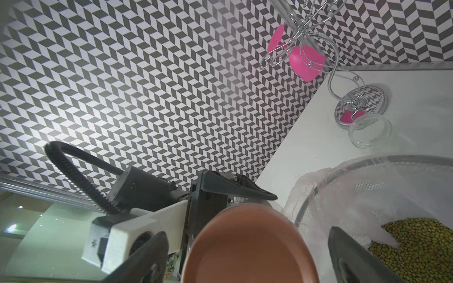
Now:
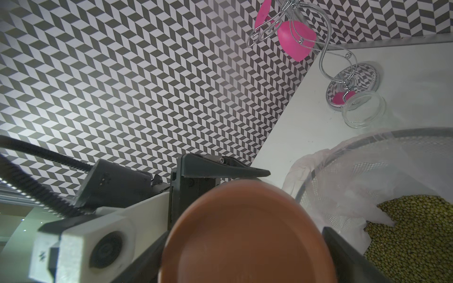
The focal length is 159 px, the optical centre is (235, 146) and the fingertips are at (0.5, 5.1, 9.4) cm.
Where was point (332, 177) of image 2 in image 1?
[334, 194]
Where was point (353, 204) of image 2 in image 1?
[356, 222]
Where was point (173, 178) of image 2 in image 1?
[193, 190]
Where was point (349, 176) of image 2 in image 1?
[351, 194]
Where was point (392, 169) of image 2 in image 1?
[391, 190]
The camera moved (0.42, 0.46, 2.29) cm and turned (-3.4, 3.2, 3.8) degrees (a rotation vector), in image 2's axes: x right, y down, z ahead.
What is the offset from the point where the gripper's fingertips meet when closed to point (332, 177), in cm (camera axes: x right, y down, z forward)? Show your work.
Match in image 1: (334, 194)
Lens distortion: small
Without the rotation = (334, 194) rotated by (3.4, -3.2, -3.8) degrees = (323, 176)
Shift in x = 323 - 332 = -9 px, too small to triangulate
Estimated depth ~ 22.3 cm
Right of the camera ~ 13.5 cm
Down from the camera ~ 3.9 cm
From the fingertips = (right, down, depth) - fingertips = (13.5, 3.9, 22.3) - (0.5, 5.1, 9.4) = (13.0, -1.2, 12.9) cm
Between the fingers? no
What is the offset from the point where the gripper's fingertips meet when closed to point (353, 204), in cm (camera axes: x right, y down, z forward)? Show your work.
Match in image 1: (356, 222)
Lens distortion: small
Without the rotation = (356, 222) rotated by (3.4, -3.2, -3.8) degrees = (344, 201)
Shift in x = 344 - 353 = -9 px, too small to triangulate
Estimated depth ~ 26.0 cm
Right of the camera ~ 19.3 cm
Down from the camera ~ 8.8 cm
From the fingertips = (right, down, depth) - fingertips = (19.3, 8.8, 26.0) - (0.5, 5.1, 9.4) = (18.8, 3.7, 16.6) cm
Between the fingers? no
